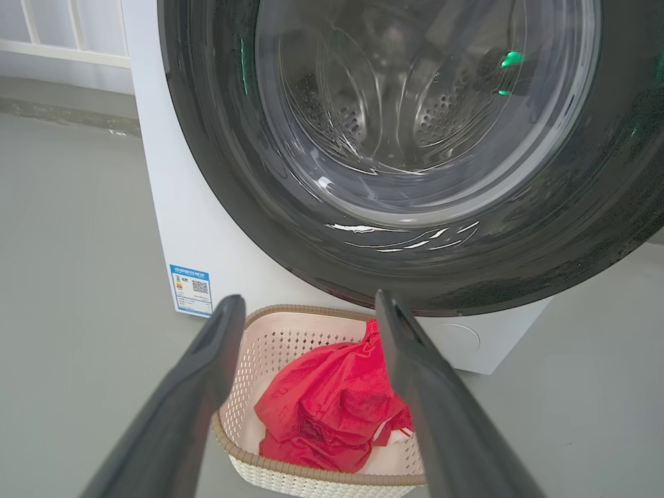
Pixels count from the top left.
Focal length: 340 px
So is point x=76, y=84 further from the camera than 70 inches, would you say? Return a boolean.
false

How far off is point x=418, y=108 from whoever took this picture in inches? Use a full sentence.
The picture puts point x=418, y=108 at a depth of 14.3 inches.

Measure point x=30, y=128 to the white railing at x=16, y=46, straight line. Report lengths in inches. Use a full sentence.
The straight-line distance between point x=30, y=128 and the white railing at x=16, y=46 is 10.1 inches.

Find the steel drum. Give the pixel, then the depth in inches.
x=389, y=104, 14.5 inches

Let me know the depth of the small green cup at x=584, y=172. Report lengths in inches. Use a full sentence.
I don't see a small green cup.

